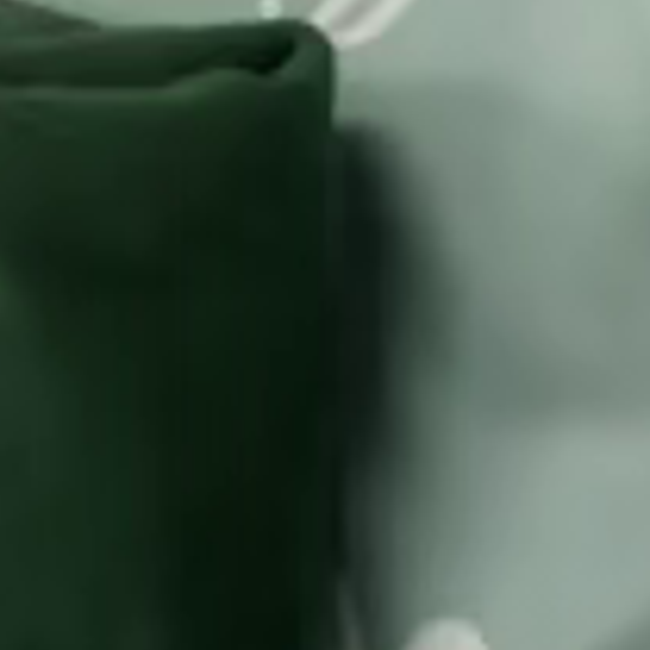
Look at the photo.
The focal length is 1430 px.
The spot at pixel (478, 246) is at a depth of 0.160m.
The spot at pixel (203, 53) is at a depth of 0.171m.
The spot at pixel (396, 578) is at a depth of 0.181m.
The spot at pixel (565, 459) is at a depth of 0.159m.
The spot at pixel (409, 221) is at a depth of 0.166m.
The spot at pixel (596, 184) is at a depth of 0.147m.
